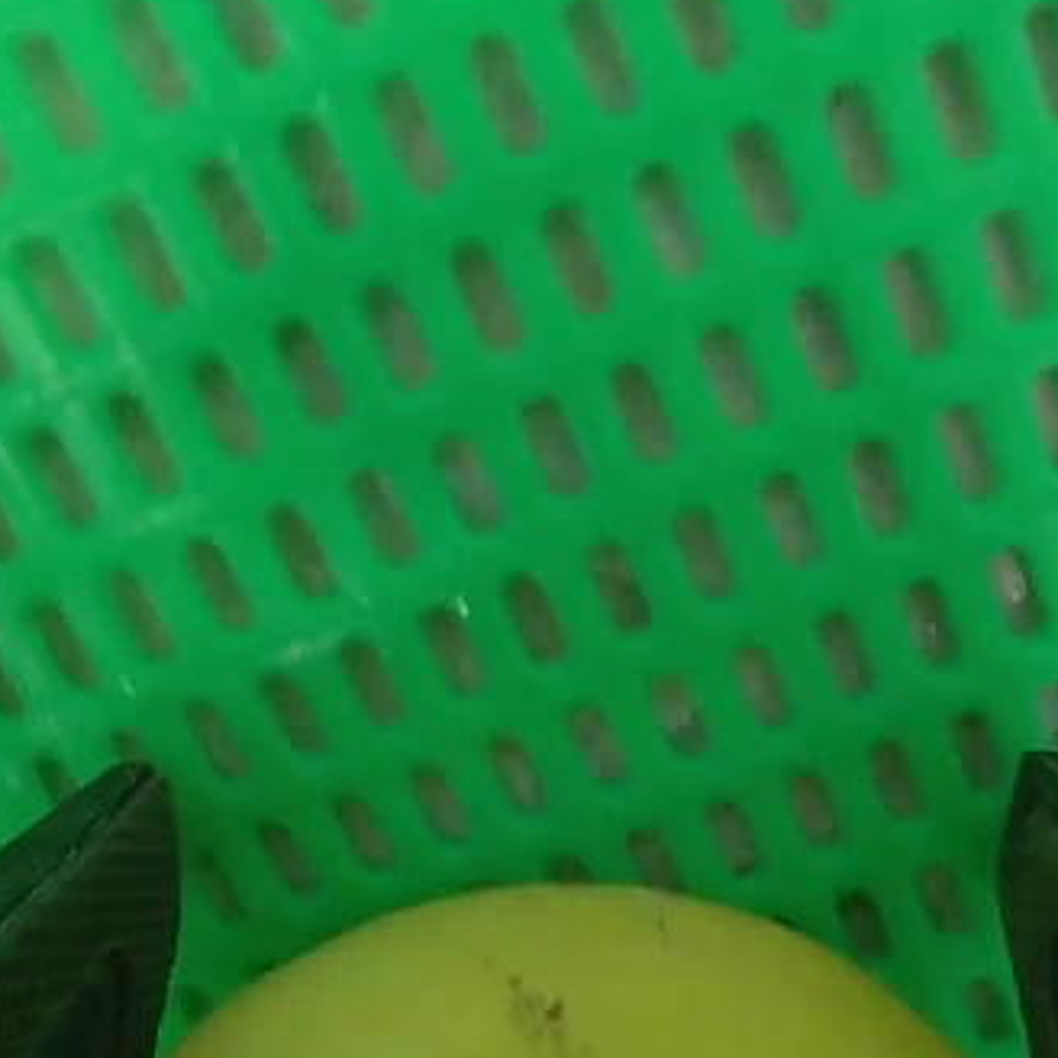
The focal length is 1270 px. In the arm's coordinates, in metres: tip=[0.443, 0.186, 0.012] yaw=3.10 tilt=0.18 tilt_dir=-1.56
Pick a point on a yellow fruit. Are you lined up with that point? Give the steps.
Yellow fruit: at (479, 969)
Spot straight below the gripper: (587, 827)
Error right in the image ≈ -0.007 m
Error up in the image ≈ 0.003 m
Image right, in the arm's axes = (cos(yaw), sin(yaw)) = (cos(3.10), sin(3.10)) = (-0.999, 0.042)
Image up, in the arm's axes = (-sin(yaw), cos(yaw)) = (-0.042, -0.999)
Move = error right · image right + error up · image up = -0.007 · (-0.999, 0.042) + 0.003 · (-0.042, -0.999) = (0.007, -0.003) m
New position = tip + move = (0.443, 0.186) + (0.007, -0.003) = (0.450, 0.183) m
Length of the move = √(0.007² + (-0.003)²) = 0.008 m
Lined up (within 0.02 m)? 0.008 < 0.02, so yes
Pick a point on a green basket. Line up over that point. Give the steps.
Green basket: at (517, 233)
Spot straight below the gripper: (587, 827)
Error right in the image ≈ -0.005 m
Error up in the image ≈ 0.045 m
Image right, in the arm's axes = (cos(yaw), sin(yaw)) = (cos(3.10), sin(3.10)) = (-0.999, 0.042)
Image up, in the arm's axes = (-sin(yaw), cos(yaw)) = (-0.042, -0.999)
Move = error right · image right + error up · image up = -0.005 · (-0.999, 0.042) + 0.045 · (-0.042, -0.999) = (0.003, -0.045) m
New position = tip + move = (0.443, 0.186) + (0.003, -0.045) = (0.446, 0.141) m
Length of the move = √(0.003² + (-0.045)²) = 0.045 m
Lined up before the move (within 0.02 m)? 0.045 ≥ 0.02, so no
